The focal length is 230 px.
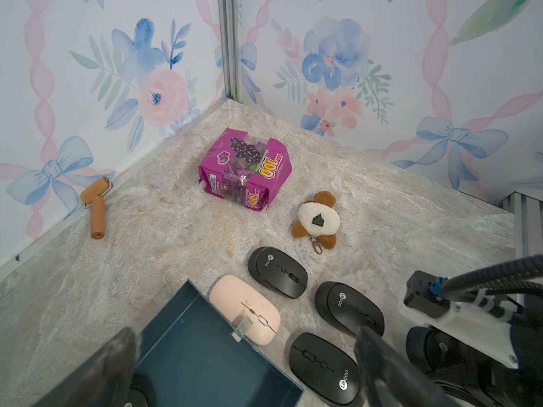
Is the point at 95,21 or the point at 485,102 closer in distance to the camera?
the point at 95,21

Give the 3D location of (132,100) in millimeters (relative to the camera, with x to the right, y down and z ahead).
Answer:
(-295, -203, 455)

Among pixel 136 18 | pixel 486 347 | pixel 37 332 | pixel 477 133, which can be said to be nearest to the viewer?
pixel 486 347

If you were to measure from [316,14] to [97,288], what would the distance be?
2.106 feet

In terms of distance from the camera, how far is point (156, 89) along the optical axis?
1.623ft

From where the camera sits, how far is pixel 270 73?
628 mm

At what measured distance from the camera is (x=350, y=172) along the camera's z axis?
1.735 feet

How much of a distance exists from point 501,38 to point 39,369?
0.806m

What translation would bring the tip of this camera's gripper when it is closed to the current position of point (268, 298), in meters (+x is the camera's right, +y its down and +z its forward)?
(0.005, 0.087, 0.260)

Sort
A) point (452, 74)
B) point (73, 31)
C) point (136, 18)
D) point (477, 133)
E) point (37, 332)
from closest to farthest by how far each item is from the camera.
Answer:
1. point (37, 332)
2. point (73, 31)
3. point (136, 18)
4. point (452, 74)
5. point (477, 133)

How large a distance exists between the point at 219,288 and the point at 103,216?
257 millimetres

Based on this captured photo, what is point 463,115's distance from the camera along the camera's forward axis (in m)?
0.480

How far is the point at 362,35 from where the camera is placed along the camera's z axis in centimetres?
48.1

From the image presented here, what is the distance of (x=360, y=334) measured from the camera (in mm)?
96

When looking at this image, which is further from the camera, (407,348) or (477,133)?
(477,133)

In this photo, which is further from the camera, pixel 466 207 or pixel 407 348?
pixel 466 207

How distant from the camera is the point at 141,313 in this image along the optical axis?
32.1cm

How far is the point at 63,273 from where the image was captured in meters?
0.341

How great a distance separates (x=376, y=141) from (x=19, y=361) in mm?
763

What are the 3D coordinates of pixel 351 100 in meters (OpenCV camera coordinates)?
(0.186, -0.228, 0.569)

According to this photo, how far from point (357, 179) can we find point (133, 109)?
0.504 meters

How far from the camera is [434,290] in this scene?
24.0 cm

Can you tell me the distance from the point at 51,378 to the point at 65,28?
18.57 inches

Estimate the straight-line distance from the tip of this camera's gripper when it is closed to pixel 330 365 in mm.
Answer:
251

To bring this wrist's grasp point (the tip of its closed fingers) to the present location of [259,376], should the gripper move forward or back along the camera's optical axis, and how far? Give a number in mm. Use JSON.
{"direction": "forward", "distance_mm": 201}

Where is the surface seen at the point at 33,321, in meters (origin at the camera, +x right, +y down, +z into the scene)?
(-0.352, 0.163, 0.298)

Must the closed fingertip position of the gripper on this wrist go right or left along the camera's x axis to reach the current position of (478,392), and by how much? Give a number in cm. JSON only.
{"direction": "right", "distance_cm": 20.2}
